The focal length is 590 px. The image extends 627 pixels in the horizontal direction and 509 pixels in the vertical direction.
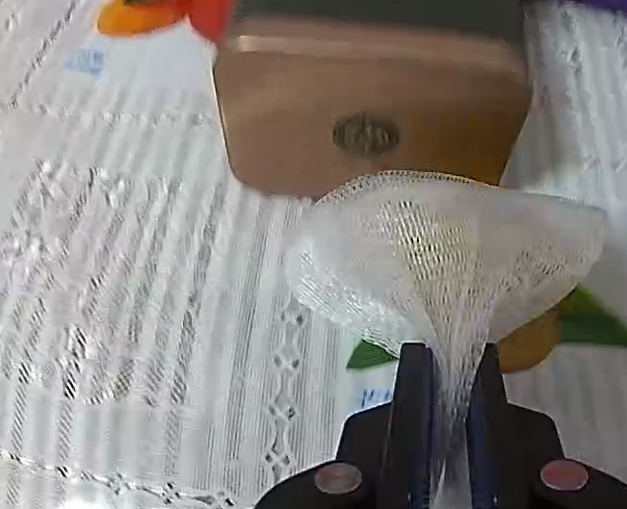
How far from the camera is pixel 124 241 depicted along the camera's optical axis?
0.177m

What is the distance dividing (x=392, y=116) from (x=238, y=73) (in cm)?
4.1

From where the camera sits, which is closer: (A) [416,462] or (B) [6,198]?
(A) [416,462]

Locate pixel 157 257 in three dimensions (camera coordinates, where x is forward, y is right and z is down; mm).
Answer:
(174, -47, 1)

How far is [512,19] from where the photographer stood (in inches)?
5.40

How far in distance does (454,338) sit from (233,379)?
0.067 metres

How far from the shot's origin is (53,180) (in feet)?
0.618

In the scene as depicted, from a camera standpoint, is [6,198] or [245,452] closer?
[245,452]

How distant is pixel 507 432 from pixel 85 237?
0.140m

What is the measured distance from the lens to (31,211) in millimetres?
182

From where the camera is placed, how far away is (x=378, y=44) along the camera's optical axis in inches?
5.17

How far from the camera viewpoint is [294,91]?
0.144 m

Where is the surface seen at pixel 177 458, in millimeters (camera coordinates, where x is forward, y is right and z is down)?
(146, -37, 53)

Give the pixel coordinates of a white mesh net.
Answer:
(450, 256)

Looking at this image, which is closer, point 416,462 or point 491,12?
point 416,462

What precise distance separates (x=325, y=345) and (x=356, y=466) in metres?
0.077

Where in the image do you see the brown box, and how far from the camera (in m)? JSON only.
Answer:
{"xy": [373, 25], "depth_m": 0.133}

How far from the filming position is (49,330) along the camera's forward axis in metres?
0.163

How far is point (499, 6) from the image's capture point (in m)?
0.138
